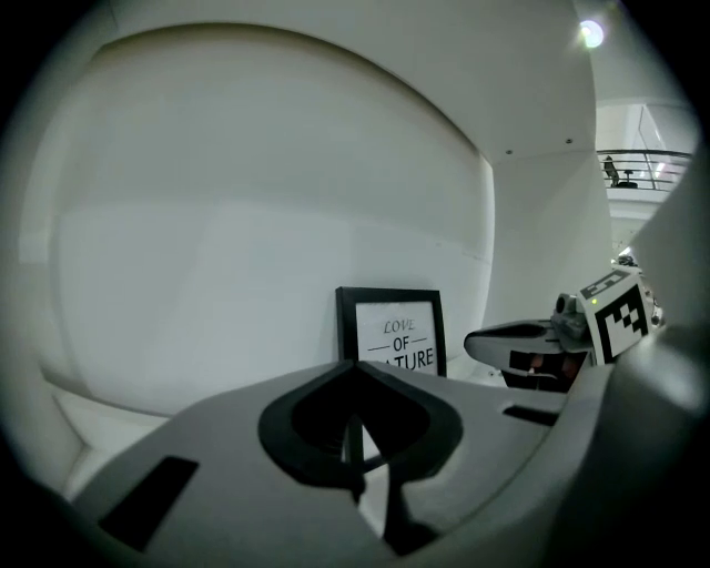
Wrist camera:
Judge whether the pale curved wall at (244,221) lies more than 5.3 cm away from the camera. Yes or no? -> Yes
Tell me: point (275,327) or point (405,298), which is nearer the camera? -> Point (275,327)
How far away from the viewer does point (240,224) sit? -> 11 cm
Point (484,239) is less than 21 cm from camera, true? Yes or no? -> No
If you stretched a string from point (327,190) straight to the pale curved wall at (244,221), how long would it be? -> 8 cm
